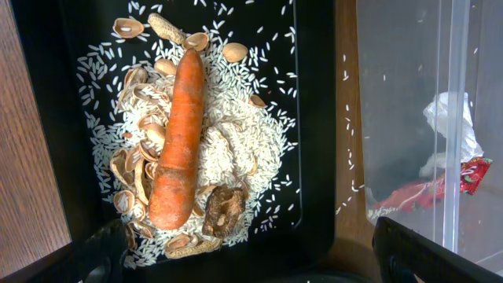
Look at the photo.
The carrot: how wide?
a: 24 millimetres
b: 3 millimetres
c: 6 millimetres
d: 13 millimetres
a
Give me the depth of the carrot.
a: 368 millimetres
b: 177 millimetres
b
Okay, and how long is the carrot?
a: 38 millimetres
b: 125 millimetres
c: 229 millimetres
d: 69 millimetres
b
